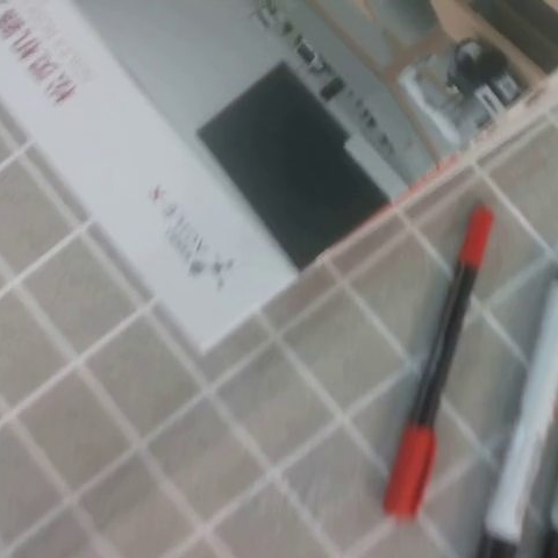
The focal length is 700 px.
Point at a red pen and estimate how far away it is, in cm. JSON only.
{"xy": [438, 373], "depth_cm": 29.7}
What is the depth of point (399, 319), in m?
0.306
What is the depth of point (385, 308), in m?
0.306
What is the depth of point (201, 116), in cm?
29.6
